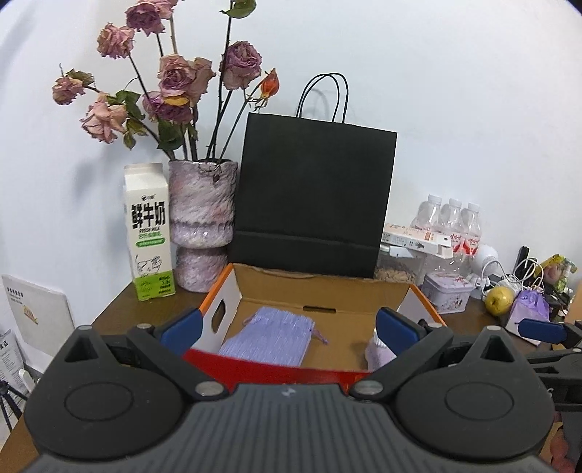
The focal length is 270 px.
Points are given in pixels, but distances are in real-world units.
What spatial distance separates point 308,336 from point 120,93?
0.48 meters

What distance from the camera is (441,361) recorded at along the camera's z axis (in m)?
0.08

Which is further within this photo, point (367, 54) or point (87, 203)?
point (87, 203)

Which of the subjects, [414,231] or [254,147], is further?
[414,231]

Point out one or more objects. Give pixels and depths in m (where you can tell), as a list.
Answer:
- black paper bag [313,204]: 0.443 m
- yellow pear [500,300]: 0.445 m
- white cap [376,338]
- lilac knitted pouch [269,340]: 0.336 m
- milk carton [149,233]: 0.403 m
- open cardboard box [320,291]: 0.464 m

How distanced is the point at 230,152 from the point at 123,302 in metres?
0.36

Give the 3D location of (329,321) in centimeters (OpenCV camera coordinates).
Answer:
(6.7, 13.3, 44.1)

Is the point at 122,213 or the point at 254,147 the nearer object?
the point at 254,147

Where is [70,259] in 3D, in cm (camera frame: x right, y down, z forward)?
(-61.4, 4.7, 57.6)

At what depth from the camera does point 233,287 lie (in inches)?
17.37

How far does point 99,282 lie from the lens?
1.963ft

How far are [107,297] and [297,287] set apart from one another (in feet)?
1.77

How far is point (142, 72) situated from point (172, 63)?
288mm

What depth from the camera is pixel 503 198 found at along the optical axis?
552mm

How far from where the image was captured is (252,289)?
1.535ft

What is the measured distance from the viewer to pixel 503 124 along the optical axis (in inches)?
19.25

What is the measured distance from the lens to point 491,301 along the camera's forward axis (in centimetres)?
46.7

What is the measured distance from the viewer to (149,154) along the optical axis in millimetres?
510
